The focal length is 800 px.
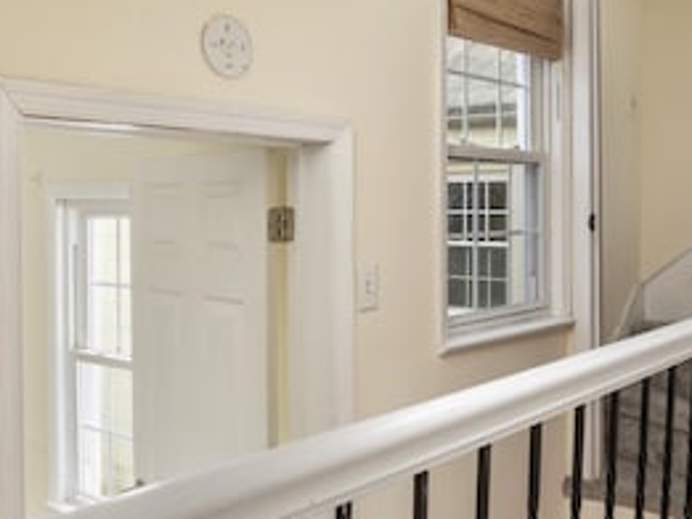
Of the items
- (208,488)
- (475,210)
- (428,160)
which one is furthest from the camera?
(475,210)

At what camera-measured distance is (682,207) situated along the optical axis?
3851 millimetres

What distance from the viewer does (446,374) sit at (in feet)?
8.25

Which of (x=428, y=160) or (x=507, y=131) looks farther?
(x=507, y=131)

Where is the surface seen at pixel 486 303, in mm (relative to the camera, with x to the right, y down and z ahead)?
(550, 167, 3045)

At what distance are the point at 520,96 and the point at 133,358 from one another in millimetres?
1717

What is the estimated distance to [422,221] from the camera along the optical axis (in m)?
2.45

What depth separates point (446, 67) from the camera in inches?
100

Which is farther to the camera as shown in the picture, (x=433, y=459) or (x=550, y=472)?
(x=550, y=472)

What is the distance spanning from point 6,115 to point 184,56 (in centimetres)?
42

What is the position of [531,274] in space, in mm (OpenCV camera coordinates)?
(741, 57, 3105)

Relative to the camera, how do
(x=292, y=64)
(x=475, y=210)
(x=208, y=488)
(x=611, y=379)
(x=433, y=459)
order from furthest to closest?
(x=475, y=210)
(x=292, y=64)
(x=611, y=379)
(x=433, y=459)
(x=208, y=488)

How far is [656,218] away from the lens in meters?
3.94

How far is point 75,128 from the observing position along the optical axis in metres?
1.73

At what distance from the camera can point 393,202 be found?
235cm

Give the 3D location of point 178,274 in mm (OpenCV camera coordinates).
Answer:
(-512, 45, 2602)

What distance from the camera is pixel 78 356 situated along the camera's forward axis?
3.62m

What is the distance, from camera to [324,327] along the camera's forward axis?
7.09 feet

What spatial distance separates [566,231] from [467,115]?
614 millimetres

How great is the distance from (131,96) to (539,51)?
5.64 ft

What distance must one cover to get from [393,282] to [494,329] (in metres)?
0.61

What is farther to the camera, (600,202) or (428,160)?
(600,202)

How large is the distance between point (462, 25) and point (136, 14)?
1180 mm
